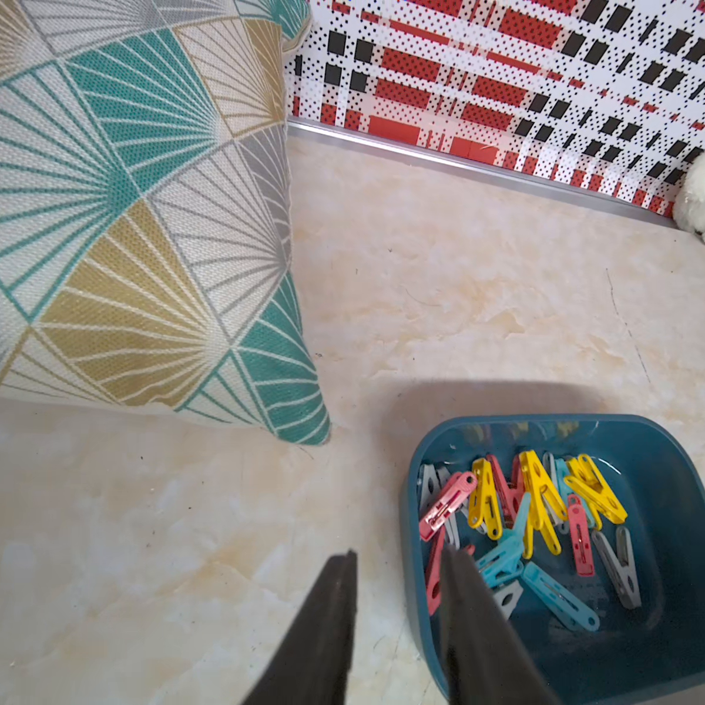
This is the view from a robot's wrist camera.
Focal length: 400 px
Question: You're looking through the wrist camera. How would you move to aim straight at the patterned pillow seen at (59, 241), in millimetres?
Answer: Left 145 millimeters; up 50 millimeters

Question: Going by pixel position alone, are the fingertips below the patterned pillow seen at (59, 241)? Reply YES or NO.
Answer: YES

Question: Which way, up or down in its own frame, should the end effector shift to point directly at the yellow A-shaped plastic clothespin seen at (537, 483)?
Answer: Down

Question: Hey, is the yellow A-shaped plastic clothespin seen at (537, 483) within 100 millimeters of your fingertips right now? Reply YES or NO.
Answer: NO

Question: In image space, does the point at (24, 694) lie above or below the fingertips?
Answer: Below

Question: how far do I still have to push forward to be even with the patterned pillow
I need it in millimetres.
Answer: 110 millimeters

